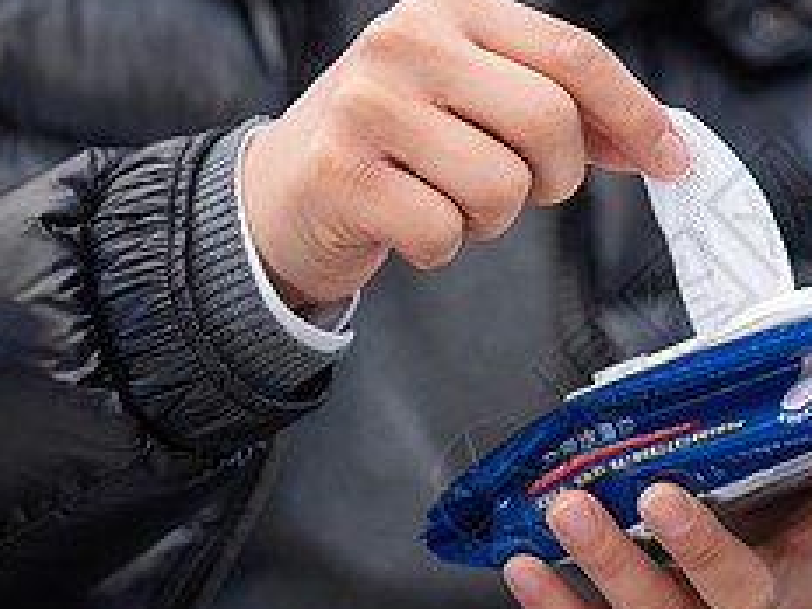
measured depth of the sleeve cuff at [250, 288] (centimetres):
66
range to the wet wipe packet at [803, 358] (centimetres):
65
the point at [15, 43] z distance from camera (centimetres):
81
viewer distance to the point at [190, 229] (centimetres):
67
depth to the point at [190, 568] (centimetres):
80
depth at the point at [673, 442] (centimetres):
66
the wet wipe packet at [803, 358] to the sleeve cuff at [250, 288] dist (centimetres):
15
